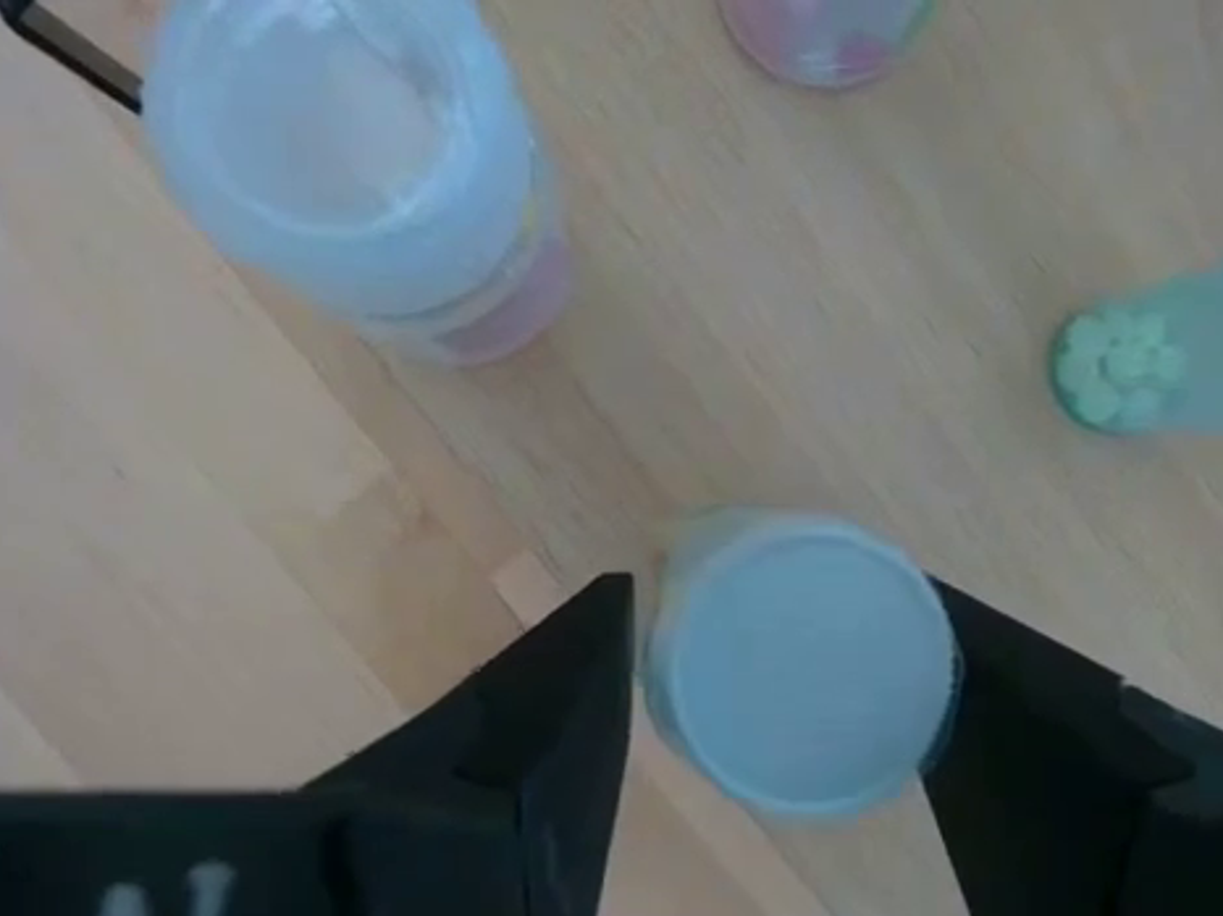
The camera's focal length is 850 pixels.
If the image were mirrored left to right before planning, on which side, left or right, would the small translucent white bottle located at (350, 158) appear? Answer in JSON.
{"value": "right"}
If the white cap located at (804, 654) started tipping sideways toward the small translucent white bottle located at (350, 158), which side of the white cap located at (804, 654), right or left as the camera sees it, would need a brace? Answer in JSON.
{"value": "left"}
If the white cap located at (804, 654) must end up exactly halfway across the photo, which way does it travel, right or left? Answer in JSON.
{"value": "left"}
